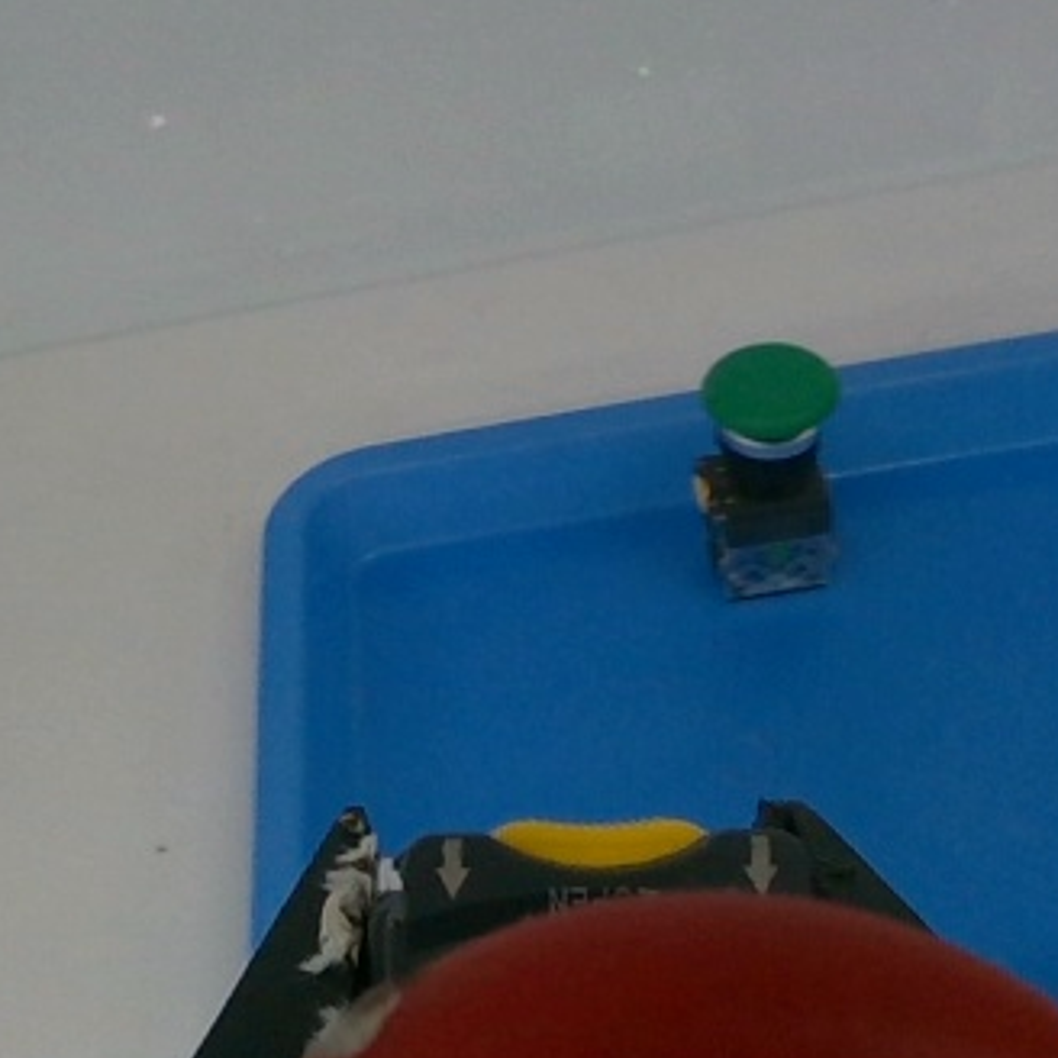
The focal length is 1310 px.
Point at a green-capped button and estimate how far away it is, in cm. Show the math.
Position in the image: (769, 388)
Opposite edges: (704, 391), (837, 391)
Apparent size = 837 - 704 = 133 px
True size ~ 3.5 cm
Depth = focal length * true size / apparent size = 1310 * 3.5 / 133 = 34.5 cm
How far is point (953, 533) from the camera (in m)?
0.409
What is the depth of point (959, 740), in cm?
35.7
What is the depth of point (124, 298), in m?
0.584
